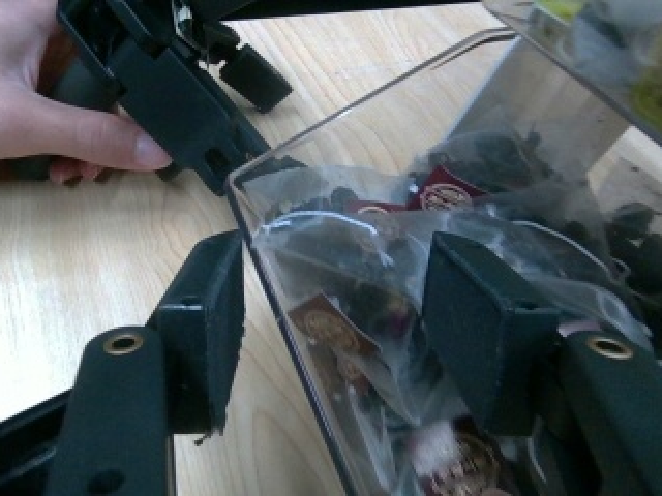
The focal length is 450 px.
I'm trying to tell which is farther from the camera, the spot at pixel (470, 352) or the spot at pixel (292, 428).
The farther one is the spot at pixel (292, 428).
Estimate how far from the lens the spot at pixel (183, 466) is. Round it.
It's 16cm away.
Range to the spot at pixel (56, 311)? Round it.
Roughly 18cm from the viewpoint.
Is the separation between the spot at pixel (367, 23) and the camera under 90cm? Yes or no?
yes
